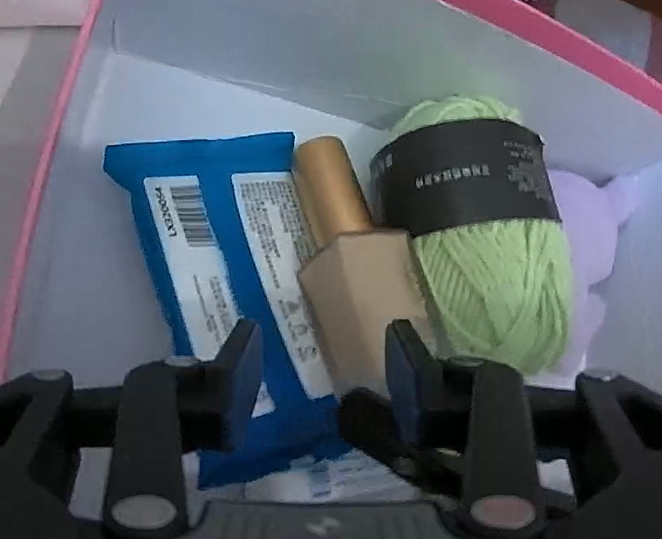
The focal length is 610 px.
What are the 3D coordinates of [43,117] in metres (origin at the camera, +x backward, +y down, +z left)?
(-0.219, -0.058, 0.114)

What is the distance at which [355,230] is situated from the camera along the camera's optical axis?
0.727ft

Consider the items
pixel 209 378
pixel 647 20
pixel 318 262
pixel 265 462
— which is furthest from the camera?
pixel 647 20

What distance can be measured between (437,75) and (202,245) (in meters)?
0.117

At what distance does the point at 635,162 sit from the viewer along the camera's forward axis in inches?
11.44

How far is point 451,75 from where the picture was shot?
239mm

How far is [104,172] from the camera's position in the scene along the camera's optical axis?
0.223 m

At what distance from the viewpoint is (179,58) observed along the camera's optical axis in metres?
0.241

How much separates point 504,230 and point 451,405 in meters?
0.128

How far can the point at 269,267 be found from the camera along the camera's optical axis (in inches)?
8.84

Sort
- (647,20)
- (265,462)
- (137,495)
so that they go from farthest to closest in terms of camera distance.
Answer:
(647,20) > (265,462) > (137,495)

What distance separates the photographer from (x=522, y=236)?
21.8 centimetres

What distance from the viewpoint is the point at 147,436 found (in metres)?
0.079

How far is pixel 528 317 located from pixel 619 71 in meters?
0.110

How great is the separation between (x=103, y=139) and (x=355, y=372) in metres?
0.131

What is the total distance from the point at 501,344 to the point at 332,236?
0.242 ft

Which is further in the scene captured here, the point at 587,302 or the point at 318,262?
the point at 587,302

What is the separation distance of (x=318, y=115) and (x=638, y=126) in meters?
0.154

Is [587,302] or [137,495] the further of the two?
[587,302]

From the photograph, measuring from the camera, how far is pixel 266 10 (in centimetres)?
20.9

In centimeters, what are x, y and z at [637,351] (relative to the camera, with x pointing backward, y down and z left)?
(-29.1, 4.6, -15.9)

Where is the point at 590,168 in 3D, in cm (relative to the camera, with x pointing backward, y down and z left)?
(-29.8, -5.0, -13.6)

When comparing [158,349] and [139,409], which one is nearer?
[139,409]
